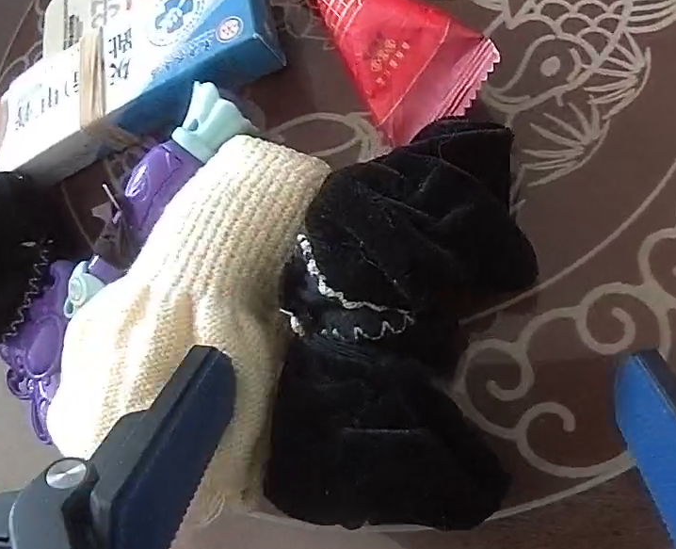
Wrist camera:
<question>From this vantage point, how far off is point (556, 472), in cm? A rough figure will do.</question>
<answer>13 centimeters</answer>
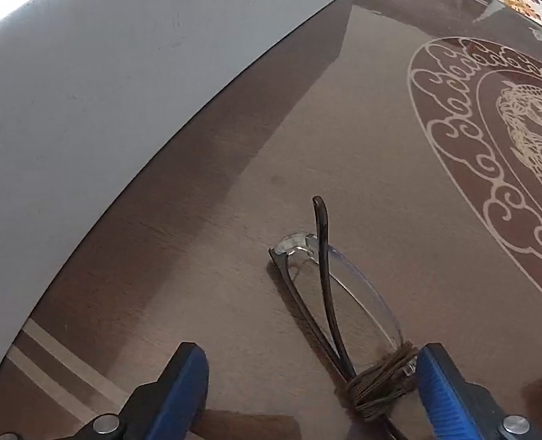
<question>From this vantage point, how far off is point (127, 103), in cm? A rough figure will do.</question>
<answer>13 centimeters</answer>
